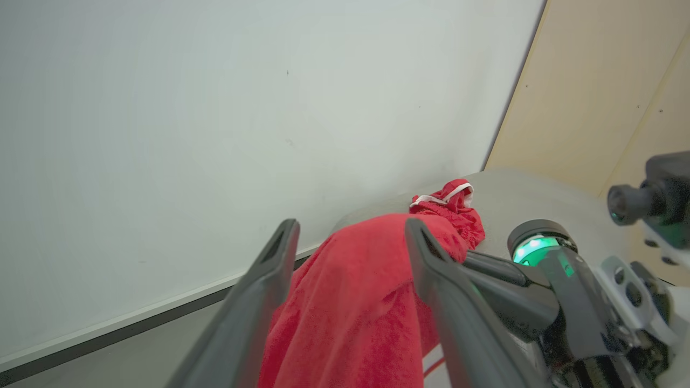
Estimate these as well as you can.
Could you check which is nearer to the camera, the spot at x=610, y=316 or the spot at x=519, y=53?
The spot at x=610, y=316
Quick one: the spot at x=583, y=335 or the spot at x=268, y=171, which is farther out from the camera?
The spot at x=268, y=171
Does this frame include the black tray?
No
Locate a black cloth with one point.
Not in view
